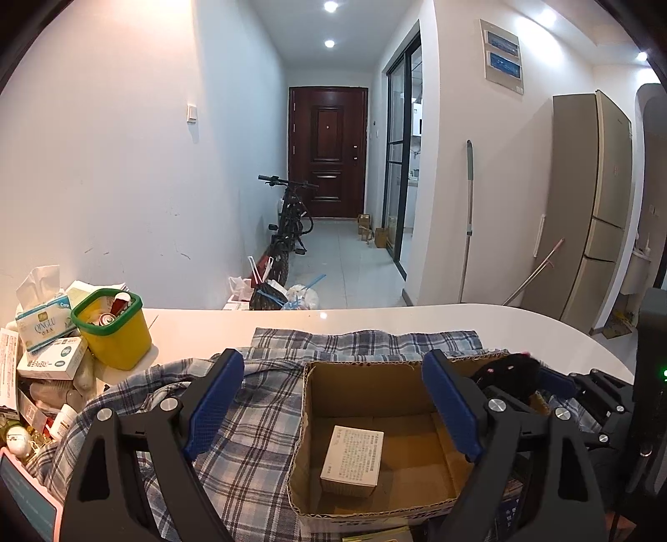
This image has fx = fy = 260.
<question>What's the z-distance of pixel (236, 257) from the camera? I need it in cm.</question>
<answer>174.5 cm</answer>
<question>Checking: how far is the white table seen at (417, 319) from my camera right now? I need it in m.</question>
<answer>0.439 m</answer>
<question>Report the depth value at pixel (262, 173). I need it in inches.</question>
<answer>90.5 in</answer>
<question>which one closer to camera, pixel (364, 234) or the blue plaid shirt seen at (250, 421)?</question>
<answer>The blue plaid shirt seen at (250, 421)</answer>
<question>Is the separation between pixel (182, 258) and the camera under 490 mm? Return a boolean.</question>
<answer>False</answer>
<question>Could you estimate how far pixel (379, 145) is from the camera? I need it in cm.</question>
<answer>291.9 cm</answer>
